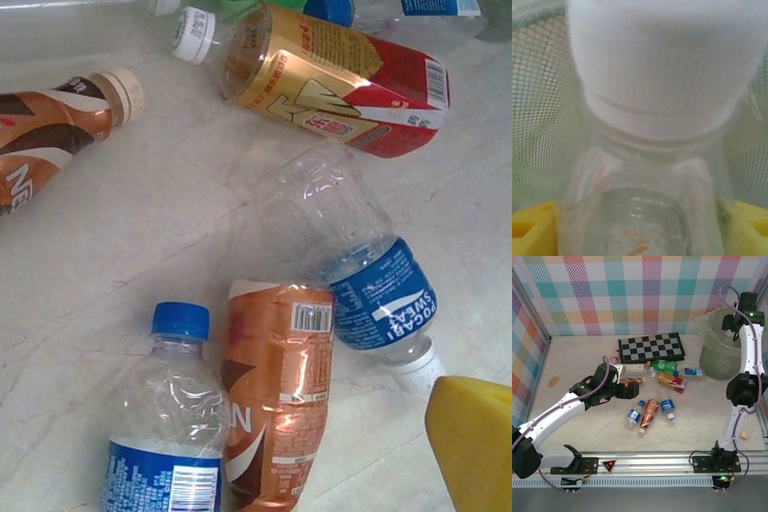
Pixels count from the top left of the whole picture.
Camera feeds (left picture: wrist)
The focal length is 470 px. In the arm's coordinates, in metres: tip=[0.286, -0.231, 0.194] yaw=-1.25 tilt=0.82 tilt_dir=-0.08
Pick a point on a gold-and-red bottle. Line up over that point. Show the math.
Gold-and-red bottle: at (337, 81)
Going straight down, the gripper lands at: (61, 379)
Gap right in the image ≈ 0.139 m
Gap up in the image ≈ 0.169 m
Image right, in the arm's axes = (cos(yaw), sin(yaw)) = (cos(-1.25), sin(-1.25)) = (0.315, -0.949)
Image up, in the arm's axes = (-sin(yaw), cos(yaw)) = (0.949, 0.315)
Move = gap right × image right + gap up × image up = 0.139 × (0.315, -0.949) + 0.169 × (0.949, 0.315) = (0.204, -0.079) m
Target = tip + move = (0.286, -0.231) + (0.204, -0.079) = (0.490, -0.310) m
Length of the move = √(0.204² + (-0.079)²) = 0.219 m
Lined up already (within 0.02 m)? 0.219 ≥ 0.02, so no
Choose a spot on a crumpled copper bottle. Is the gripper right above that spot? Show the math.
Crumpled copper bottle: at (279, 385)
Going straight down, the gripper lands at: (61, 379)
Gap right in the image ≈ 0.096 m
Gap up in the image ≈ -0.003 m
Image right, in the arm's axes = (cos(yaw), sin(yaw)) = (cos(-1.25), sin(-1.25)) = (0.315, -0.949)
Image up, in the arm's axes = (-sin(yaw), cos(yaw)) = (0.949, 0.315)
Move = gap right × image right + gap up × image up = 0.096 × (0.315, -0.949) + (-0.003) × (0.949, 0.315) = (0.027, -0.092) m
Target = tip + move = (0.286, -0.231) + (0.027, -0.092) = (0.313, -0.323) m
Length of the move = √(0.027² + (-0.092)²) = 0.096 m
Lined up (within 0.02 m)? 0.096 ≥ 0.02, so no
